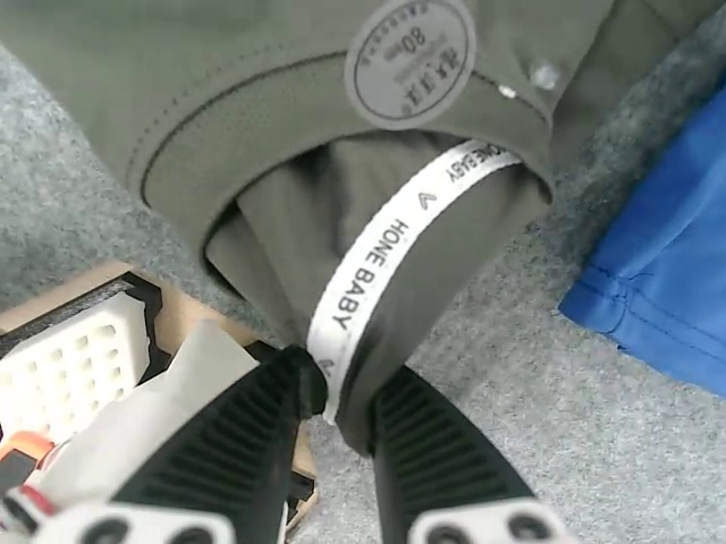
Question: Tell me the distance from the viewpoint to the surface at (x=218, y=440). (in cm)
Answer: roughly 9.2 centimetres

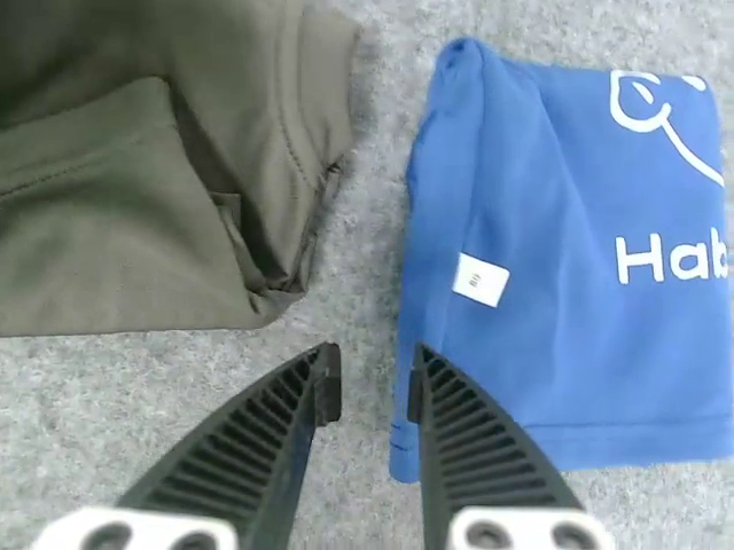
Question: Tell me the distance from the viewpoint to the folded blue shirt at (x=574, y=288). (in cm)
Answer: roughly 18.7 centimetres

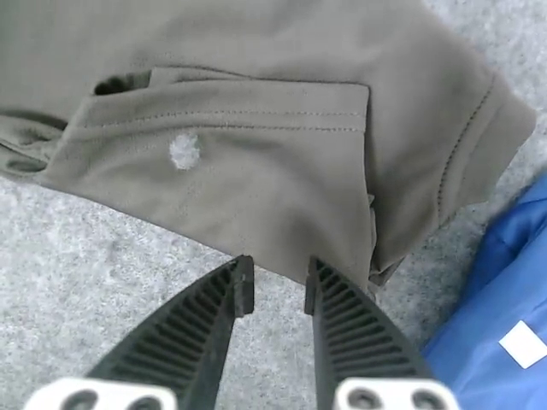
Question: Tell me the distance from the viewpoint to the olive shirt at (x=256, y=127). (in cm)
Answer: roughly 16.3 centimetres

